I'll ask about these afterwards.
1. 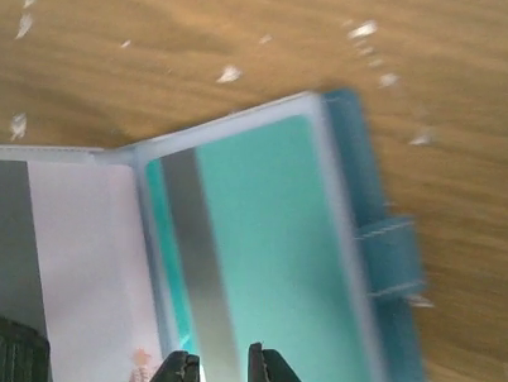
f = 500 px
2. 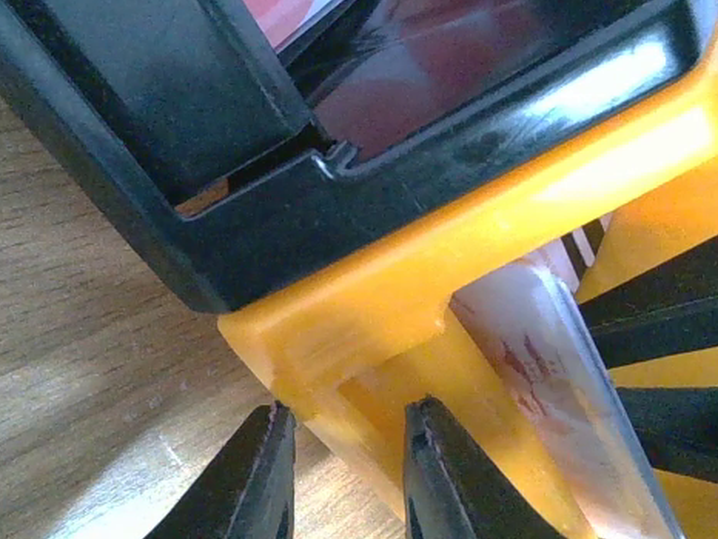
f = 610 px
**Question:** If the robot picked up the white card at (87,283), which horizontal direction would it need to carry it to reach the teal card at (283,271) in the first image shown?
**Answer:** right

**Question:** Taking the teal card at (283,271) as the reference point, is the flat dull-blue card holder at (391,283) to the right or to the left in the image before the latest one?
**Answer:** right

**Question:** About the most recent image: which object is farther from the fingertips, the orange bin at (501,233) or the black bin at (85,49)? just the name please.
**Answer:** the black bin

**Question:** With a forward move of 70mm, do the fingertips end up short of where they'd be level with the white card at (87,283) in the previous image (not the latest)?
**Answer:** no

